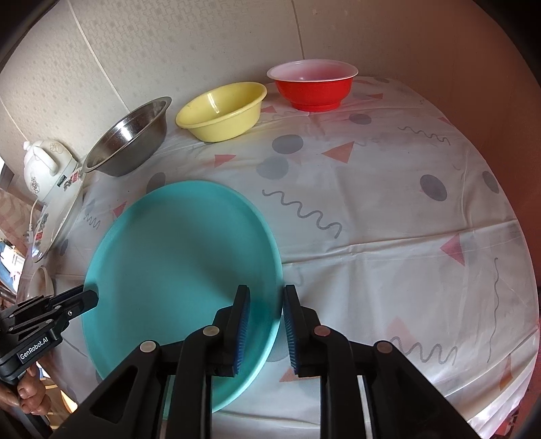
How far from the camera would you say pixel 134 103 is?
1.051 feet

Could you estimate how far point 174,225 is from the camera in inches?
6.76

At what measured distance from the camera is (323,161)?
17.6 cm

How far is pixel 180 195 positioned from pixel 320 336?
17.3 cm

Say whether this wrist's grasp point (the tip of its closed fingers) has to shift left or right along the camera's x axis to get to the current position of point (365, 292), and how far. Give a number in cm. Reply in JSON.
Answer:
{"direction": "right", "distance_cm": 6.1}

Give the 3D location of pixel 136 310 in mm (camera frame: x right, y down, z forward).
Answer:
(-108, 62, 141)

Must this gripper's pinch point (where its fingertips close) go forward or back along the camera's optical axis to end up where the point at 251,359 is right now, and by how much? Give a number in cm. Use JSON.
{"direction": "back", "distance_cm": 2.5}

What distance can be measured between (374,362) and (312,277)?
7.4 cm

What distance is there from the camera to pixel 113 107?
12.18 inches

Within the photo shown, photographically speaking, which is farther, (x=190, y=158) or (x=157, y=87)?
(x=157, y=87)

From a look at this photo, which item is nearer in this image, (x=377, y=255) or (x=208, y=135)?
(x=377, y=255)

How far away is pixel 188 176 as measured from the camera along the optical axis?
0.667ft

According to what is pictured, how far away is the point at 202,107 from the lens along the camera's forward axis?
23.9cm

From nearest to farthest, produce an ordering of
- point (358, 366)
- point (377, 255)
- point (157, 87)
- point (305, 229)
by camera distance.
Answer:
point (358, 366), point (377, 255), point (305, 229), point (157, 87)

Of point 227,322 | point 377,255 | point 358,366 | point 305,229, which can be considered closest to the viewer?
point 358,366

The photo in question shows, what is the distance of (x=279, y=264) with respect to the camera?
0.128 m

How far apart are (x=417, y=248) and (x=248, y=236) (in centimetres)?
12.5

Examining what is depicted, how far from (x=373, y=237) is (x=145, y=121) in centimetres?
37.9

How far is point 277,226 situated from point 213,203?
0.196ft

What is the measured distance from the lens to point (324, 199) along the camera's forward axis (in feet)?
0.513

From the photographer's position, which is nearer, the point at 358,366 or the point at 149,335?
the point at 358,366

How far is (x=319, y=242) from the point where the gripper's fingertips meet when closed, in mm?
49

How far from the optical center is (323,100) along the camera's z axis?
20.0 centimetres

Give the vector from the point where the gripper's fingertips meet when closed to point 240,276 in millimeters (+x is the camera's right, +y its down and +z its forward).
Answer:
(-19, -9, 7)

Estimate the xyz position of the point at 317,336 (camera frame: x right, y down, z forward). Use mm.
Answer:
(20, 40, 73)

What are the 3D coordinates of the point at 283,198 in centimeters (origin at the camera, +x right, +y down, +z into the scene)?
(1.3, -3.0, 16.4)

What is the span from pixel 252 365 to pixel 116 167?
0.942ft
